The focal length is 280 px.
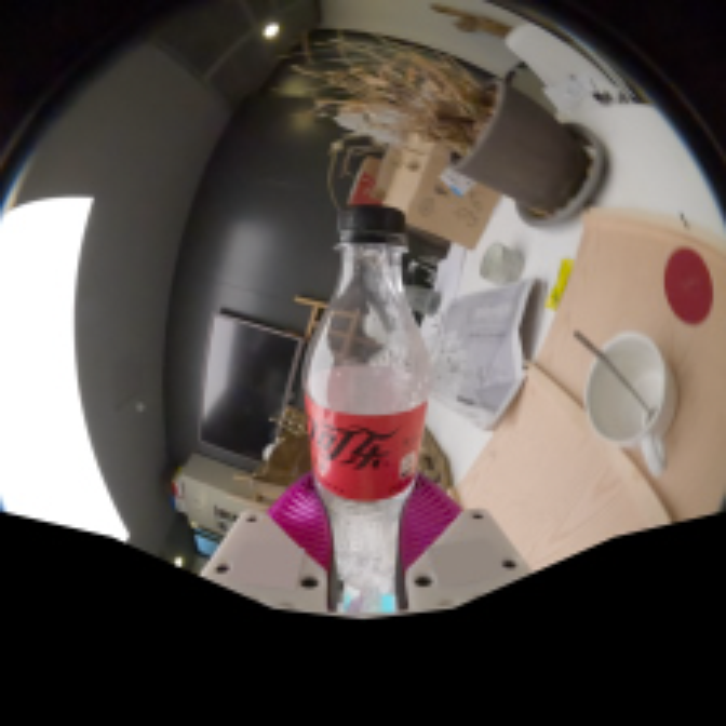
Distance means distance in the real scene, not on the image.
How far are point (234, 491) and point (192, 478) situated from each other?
0.531m

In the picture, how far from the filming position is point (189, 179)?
1.739m

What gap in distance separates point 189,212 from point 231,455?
105.61 inches

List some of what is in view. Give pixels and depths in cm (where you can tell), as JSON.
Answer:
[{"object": "light tabletop", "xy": [536, 487], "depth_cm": 29.1}, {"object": "white cup", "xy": [627, 384]}, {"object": "red disc", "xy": [688, 286]}]

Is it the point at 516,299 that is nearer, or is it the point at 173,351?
the point at 516,299

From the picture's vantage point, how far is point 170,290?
2.269 meters

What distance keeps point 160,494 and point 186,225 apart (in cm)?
336.7

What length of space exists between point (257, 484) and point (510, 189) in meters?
0.783

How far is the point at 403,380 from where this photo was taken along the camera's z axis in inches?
3.65

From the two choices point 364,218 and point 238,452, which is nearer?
point 364,218

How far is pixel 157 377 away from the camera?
8.021 feet

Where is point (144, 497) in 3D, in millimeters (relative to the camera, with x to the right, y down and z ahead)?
(-2645, 1632, 2258)

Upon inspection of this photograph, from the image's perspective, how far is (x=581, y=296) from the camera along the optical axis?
0.296 m

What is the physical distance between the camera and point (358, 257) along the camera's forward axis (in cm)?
9.3

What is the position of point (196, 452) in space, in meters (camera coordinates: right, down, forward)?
(-2.083, 1.120, 2.912)

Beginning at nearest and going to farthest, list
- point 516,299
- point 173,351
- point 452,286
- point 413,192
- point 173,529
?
point 516,299 < point 413,192 < point 452,286 < point 173,351 < point 173,529

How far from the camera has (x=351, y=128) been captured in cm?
153.8

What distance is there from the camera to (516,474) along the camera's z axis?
33.8cm
